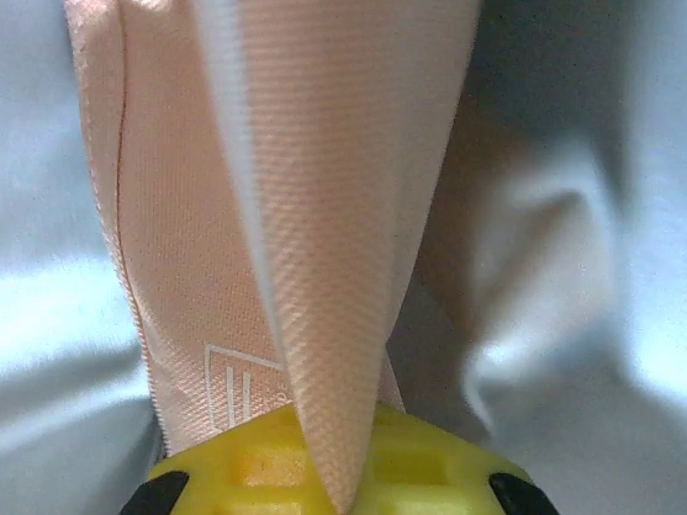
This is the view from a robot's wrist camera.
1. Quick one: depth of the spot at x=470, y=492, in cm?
6.1 cm
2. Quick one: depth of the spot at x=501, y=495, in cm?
6.0 cm
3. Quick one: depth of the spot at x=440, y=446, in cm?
7.2 cm
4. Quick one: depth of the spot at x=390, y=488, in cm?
6.2 cm
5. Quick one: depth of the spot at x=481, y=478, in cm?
6.4 cm
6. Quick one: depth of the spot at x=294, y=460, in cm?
7.1 cm
